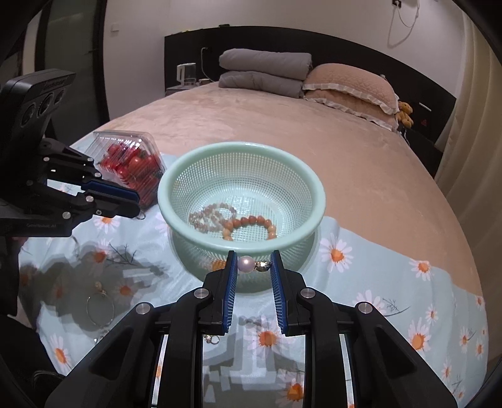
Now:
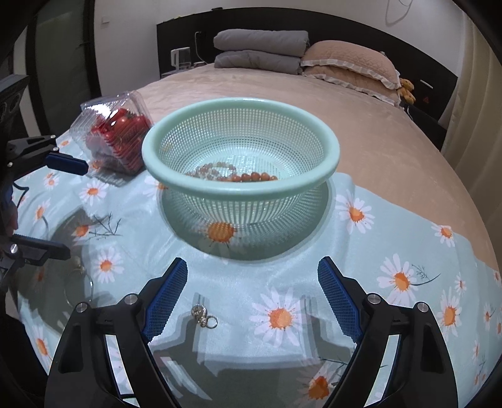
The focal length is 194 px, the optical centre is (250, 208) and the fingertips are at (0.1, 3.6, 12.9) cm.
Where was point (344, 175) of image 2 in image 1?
[331, 218]
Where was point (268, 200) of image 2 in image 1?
[260, 255]
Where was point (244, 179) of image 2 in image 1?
[243, 223]
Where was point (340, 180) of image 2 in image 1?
[327, 223]
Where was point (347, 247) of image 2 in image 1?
[325, 284]
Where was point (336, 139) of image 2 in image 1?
[323, 193]
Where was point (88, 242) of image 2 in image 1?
[107, 269]
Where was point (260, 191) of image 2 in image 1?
[254, 250]
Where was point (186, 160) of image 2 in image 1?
[192, 199]
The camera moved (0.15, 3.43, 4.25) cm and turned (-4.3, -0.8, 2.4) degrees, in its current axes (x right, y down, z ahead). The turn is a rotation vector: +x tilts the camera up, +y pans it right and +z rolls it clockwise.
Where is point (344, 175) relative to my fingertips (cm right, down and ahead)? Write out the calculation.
Match in image 1: (331, 218)
Lens distortion: too large to triangulate
Depth by eye ≈ 23.6 cm
Right of the camera ≈ 12.8 cm
Down from the camera ≈ -4.5 cm
Offset = (right, down, depth) - fingertips = (12.8, -4.5, 23.6) - (0.1, 3.6, 12.9) = (12.7, -8.1, 10.7) cm
Would closing now pinch that exact spot? no
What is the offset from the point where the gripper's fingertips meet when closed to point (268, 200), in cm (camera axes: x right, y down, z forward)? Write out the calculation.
Match in image 1: (260, 255)
Lens distortion: small
With the camera's turn undone = (260, 255) rotated by (4.3, 0.8, -2.4) degrees = (264, 239)
Shift in y = 239 - 200 = 39 px
Pixels from centre = 239 - 208 = 31 px
Depth = (focal length · move down - pixels from centre · move ahead) / shift = (194 · 3.43 - 31 · 4.25) / 39 = (665.42 - 131.75) / 39 = 533.67 / 39 = 13.7 cm
Right of the camera = (x - centre x) · depth / focal length = (268 - 250) · 13.7 / 194 = 1.3 cm
Down from the camera = (y - centre y) · depth / focal length = (200 - 208) · 13.7 / 194 = -0.6 cm
Offset = (right, down, depth) - fingertips = (1.3, -0.6, 13.7) - (0.1, 3.6, 12.9) = (1.2, -4.2, 0.8) cm
Would closing now pinch that exact spot? no
